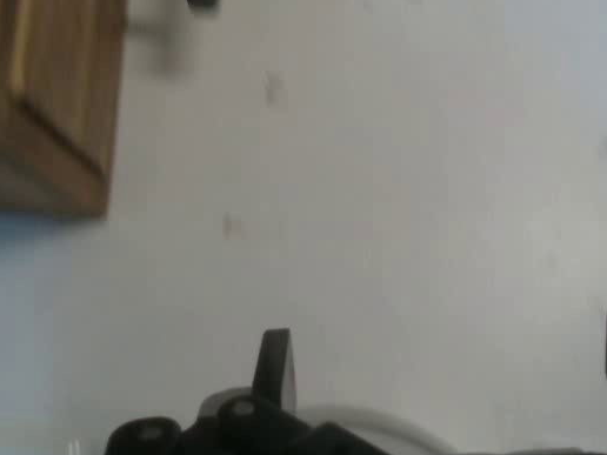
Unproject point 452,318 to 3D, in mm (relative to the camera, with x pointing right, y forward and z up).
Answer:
(73, 347, -44)

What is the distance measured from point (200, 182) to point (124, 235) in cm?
4.5

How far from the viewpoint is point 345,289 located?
0.349m

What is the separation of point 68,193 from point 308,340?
5.10 inches

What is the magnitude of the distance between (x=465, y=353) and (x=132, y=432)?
24.9 cm

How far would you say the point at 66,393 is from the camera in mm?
336

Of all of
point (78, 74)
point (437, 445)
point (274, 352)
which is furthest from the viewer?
point (437, 445)

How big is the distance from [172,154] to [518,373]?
20.1 centimetres

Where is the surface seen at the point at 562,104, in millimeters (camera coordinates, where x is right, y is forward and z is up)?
(134, 368, 64)

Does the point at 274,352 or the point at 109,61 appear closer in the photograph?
the point at 274,352

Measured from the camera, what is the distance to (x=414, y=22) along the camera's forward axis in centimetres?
37.5

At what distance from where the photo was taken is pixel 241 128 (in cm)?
36.3

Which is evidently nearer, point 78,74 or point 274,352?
point 274,352

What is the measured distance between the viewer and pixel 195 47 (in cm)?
37.0

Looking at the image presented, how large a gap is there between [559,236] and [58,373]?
9.89 inches

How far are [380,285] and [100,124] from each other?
6.04 inches

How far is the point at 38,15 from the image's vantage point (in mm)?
246

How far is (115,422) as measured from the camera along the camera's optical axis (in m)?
0.335

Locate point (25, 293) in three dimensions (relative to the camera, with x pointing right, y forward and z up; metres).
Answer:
(-0.132, 0.344, -0.031)

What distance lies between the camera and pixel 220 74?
0.368 m

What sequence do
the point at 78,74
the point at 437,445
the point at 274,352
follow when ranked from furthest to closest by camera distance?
the point at 437,445 > the point at 78,74 > the point at 274,352

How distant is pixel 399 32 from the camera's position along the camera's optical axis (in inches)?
14.72
